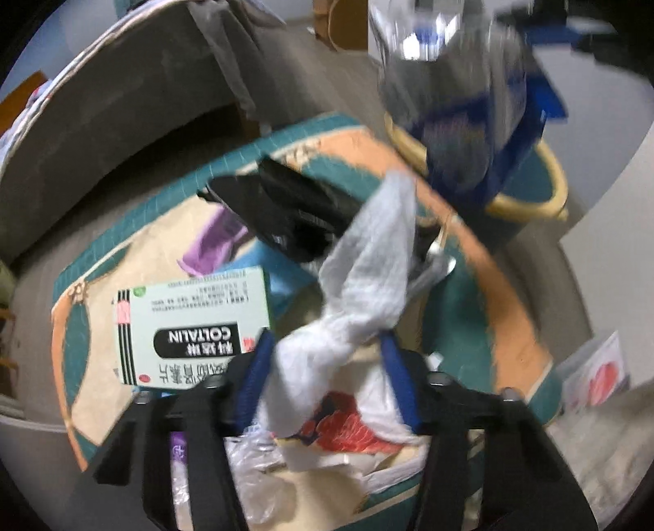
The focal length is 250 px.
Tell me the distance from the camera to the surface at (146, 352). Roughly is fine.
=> 13 centimetres.
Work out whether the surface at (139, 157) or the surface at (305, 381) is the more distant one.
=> The surface at (139, 157).
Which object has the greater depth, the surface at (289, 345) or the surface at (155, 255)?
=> The surface at (155, 255).
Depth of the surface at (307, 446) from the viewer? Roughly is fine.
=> 12 centimetres.
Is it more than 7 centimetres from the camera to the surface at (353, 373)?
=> Yes.
